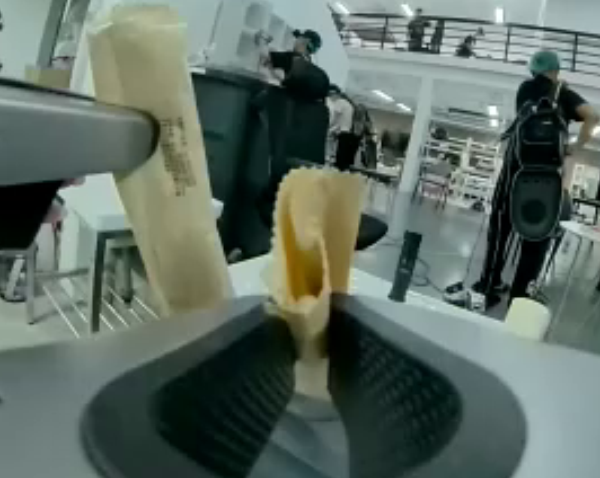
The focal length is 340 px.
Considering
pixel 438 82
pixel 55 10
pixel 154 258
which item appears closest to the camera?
pixel 154 258

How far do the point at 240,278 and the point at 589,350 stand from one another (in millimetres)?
1947

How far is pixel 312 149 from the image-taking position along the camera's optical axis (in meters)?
1.764

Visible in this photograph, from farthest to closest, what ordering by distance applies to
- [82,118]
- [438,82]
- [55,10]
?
[438,82] → [55,10] → [82,118]

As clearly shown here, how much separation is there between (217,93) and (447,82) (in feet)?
18.157

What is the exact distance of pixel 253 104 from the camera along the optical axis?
5.049 feet

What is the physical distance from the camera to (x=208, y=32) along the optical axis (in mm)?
2557

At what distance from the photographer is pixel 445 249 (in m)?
3.122

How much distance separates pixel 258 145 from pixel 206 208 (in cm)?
154.2

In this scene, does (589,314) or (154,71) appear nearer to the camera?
(154,71)

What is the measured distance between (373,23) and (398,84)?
1628mm

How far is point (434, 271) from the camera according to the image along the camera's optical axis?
2.489 m

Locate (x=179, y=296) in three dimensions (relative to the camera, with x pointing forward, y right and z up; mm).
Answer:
(174, -61, -31)

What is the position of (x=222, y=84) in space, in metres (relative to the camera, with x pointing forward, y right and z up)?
(1.499, -0.391, 0.728)

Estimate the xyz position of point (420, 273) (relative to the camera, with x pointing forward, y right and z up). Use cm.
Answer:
(241.0, 85.5, -27.6)

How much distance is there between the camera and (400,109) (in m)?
6.201

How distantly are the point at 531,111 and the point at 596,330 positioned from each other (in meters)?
1.465

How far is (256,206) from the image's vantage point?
1.750 m

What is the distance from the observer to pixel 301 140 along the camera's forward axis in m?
1.697

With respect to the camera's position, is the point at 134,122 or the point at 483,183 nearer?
the point at 134,122

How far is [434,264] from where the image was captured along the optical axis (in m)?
2.652

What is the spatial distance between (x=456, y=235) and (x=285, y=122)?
286.9cm

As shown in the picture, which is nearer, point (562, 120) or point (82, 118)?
point (82, 118)
